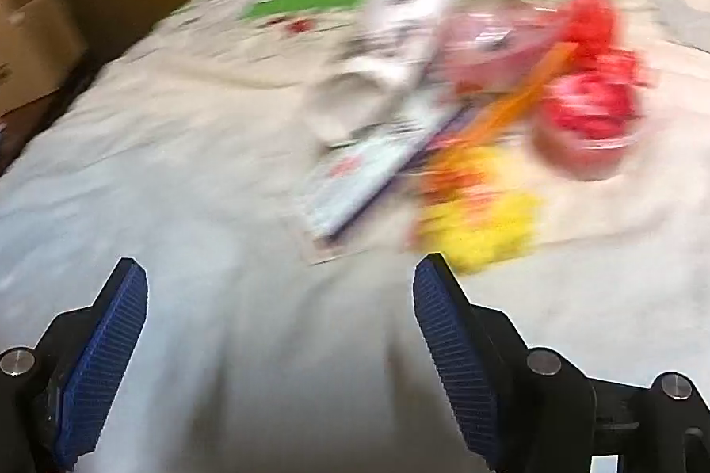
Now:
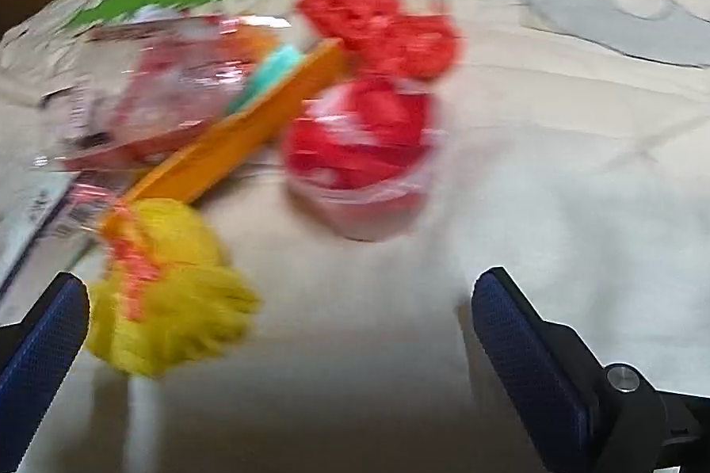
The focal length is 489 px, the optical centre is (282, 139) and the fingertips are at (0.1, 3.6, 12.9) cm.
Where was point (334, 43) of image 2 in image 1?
[565, 45]
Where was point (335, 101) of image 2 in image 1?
[568, 86]
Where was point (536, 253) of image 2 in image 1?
[694, 187]
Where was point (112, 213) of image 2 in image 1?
[459, 152]
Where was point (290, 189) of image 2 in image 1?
[540, 146]
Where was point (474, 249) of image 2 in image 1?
[660, 184]
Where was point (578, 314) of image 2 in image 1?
out of view
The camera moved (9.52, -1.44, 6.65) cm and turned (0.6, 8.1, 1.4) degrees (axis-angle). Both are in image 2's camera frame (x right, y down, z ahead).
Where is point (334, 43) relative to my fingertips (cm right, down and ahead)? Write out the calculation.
Same point in image 1: (565, 45)
Lens distortion: too large to triangulate
Estimated depth ≈ 17.2 cm
Right of the camera = (x − centre x) × depth ÷ focal length = (334 − 282) × 17.2 ÷ 489 = 1.8 cm
Down from the camera = (y − centre y) × depth ÷ focal length = (43 − 139) × 17.2 ÷ 489 = -3.4 cm
From the fingertips = (right, down, depth) − fingertips = (1.8, -3.4, 17.2) − (0.1, 3.6, 12.9) = (1.7, -7.0, 4.3) cm
Between the fingers? no
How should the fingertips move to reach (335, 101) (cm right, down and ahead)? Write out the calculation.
Same point in image 1: (568, 86)
Lens distortion: too large to triangulate
Estimated depth ≈ 16.7 cm
Right of the camera = (x − centre x) × depth ÷ focal length = (335 − 282) × 16.7 ÷ 489 = 1.8 cm
Down from the camera = (y − centre y) × depth ÷ focal length = (101 − 139) × 16.7 ÷ 489 = -1.3 cm
From the fingertips = (right, down, depth) − fingertips = (1.8, -1.3, 16.7) − (0.1, 3.6, 12.9) = (1.7, -4.9, 3.8) cm
Between the fingers? no
